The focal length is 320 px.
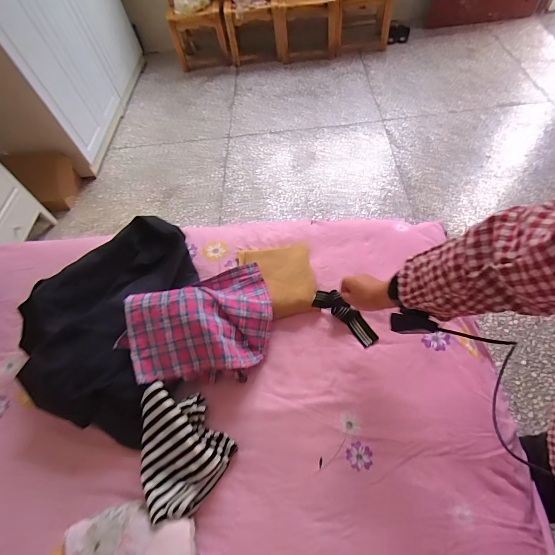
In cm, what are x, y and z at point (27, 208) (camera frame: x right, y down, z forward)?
(-117.7, -32.5, 150.7)

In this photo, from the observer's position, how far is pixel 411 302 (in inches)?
18.01

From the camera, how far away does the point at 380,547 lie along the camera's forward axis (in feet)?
1.68

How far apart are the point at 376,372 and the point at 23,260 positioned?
95.5cm

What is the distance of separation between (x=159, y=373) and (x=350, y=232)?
0.57 meters

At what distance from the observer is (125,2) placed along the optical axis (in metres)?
2.10

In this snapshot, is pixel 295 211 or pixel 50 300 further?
pixel 295 211

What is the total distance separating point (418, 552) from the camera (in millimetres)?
503

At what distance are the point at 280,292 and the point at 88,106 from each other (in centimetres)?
178.3

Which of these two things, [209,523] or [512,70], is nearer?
[209,523]

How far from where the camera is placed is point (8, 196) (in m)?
1.43

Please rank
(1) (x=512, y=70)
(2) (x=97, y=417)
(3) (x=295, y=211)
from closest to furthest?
1. (2) (x=97, y=417)
2. (3) (x=295, y=211)
3. (1) (x=512, y=70)

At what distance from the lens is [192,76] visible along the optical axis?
224.5 cm

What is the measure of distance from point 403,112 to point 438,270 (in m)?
1.82

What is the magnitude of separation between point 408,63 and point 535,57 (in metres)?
0.73

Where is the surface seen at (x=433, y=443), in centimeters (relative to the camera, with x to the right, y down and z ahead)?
(28.4, 30.2, 58.2)

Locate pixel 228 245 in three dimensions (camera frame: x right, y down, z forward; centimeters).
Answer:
(-13.2, -8.6, 86.5)

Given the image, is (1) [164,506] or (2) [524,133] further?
(2) [524,133]

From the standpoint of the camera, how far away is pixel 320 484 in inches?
22.27

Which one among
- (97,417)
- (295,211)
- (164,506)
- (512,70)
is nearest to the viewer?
(164,506)

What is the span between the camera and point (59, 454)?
62.5 cm

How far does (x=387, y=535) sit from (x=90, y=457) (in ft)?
1.81

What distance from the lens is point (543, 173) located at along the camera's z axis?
151.8 centimetres
